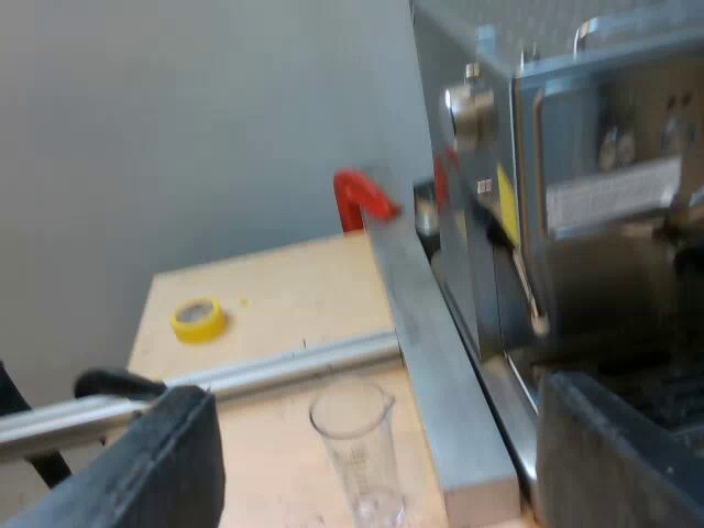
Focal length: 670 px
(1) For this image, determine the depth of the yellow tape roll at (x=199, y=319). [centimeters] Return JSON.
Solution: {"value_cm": 70.8}
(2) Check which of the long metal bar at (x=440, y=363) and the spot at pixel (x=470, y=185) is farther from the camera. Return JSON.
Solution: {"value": "long metal bar at (x=440, y=363)"}
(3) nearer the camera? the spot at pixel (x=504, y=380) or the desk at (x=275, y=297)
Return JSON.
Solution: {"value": "spot at pixel (x=504, y=380)"}
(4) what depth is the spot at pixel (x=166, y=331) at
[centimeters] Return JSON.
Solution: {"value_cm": 73.7}
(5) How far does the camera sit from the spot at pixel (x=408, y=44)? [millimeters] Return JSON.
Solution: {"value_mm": 830}
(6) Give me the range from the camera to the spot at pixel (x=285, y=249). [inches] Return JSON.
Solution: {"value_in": 33.0}
